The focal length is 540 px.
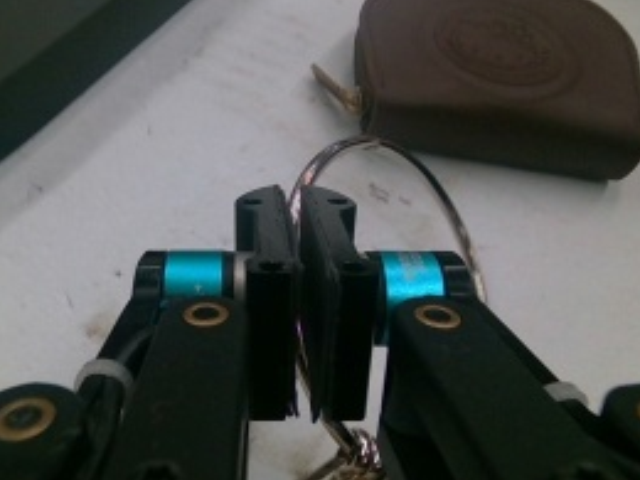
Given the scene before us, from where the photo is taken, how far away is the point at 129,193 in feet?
0.590

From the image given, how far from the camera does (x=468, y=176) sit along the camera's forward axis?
21.0cm

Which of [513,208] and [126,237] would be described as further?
[513,208]

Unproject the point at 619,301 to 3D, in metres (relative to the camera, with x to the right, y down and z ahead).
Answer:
(0.097, 0.020, 0.191)

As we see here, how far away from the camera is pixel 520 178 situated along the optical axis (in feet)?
0.702

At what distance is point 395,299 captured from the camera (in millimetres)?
88

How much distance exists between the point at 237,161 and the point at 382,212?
56 mm

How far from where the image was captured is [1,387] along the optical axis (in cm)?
13.8

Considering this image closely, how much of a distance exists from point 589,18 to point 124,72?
0.623 feet

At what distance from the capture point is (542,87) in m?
0.201

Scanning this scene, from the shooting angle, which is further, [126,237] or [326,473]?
[126,237]

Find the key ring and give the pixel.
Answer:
(412, 178)

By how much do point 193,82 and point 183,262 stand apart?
14.6 centimetres

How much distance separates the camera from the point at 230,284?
0.088 meters

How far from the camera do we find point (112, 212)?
0.175m

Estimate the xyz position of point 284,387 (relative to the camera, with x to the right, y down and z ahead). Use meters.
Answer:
(-0.006, 0.024, 0.088)

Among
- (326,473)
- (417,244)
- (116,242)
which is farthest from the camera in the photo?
(417,244)

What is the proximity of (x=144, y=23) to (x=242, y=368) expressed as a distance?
0.651ft
